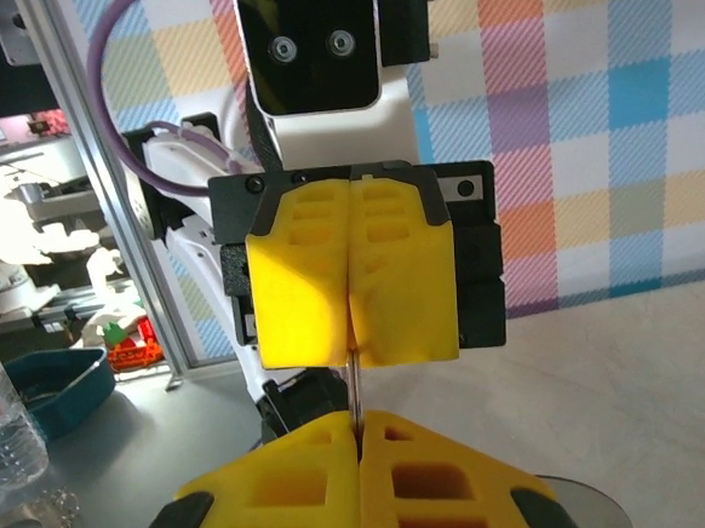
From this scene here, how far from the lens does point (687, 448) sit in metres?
0.471

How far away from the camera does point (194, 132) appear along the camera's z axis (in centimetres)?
43.2

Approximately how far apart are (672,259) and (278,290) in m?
0.880

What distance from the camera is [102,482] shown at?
596 millimetres

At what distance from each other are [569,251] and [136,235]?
0.685m

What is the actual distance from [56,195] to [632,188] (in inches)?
39.29

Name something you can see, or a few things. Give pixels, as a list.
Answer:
- thin silver loop wire [354,386]

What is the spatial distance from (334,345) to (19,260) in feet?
3.717

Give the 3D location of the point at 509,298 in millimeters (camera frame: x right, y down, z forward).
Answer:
(264, 58, 801)

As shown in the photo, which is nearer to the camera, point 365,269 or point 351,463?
point 351,463

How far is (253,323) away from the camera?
0.175 metres

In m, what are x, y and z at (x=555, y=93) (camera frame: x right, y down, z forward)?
(0.290, -0.244, 0.677)

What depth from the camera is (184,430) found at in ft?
2.167

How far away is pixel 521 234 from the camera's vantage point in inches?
29.82

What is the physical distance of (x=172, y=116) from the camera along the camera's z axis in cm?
67.7

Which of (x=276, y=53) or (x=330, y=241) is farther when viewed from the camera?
(x=276, y=53)

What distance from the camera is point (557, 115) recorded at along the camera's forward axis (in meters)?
0.688

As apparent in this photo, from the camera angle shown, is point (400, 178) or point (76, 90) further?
point (76, 90)
